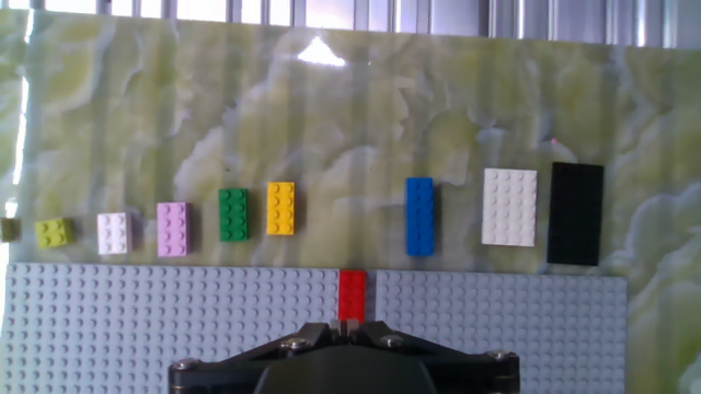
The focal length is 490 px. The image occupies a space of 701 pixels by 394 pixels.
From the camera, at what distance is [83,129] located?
303 millimetres

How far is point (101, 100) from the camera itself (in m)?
0.304

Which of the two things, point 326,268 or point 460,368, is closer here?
point 460,368

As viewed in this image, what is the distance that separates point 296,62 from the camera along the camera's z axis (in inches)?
12.22

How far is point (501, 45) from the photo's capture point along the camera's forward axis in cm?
31.7

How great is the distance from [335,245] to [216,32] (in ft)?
0.499

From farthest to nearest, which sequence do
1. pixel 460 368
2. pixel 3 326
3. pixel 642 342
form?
pixel 642 342, pixel 3 326, pixel 460 368

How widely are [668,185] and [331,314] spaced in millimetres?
231

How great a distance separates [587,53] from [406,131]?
0.127 m

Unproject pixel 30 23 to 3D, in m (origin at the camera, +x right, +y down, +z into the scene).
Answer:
(-0.198, -0.103, 0.302)

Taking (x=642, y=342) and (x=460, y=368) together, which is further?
(x=642, y=342)

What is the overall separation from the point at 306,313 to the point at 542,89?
20.6 centimetres

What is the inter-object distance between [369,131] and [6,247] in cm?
23.1

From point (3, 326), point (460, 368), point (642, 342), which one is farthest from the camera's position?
point (642, 342)

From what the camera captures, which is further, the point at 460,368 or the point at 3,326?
the point at 3,326

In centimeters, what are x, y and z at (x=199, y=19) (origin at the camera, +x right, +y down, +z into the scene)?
(-9.6, -10.8, 30.9)

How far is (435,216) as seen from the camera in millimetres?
312

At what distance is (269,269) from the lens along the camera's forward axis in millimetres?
304

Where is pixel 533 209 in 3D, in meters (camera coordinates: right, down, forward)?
(0.113, 0.010, 0.310)

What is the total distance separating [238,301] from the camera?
30.1 centimetres

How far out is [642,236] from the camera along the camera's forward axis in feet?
1.044

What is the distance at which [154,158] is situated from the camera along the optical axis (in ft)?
0.998

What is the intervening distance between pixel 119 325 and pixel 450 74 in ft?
0.836
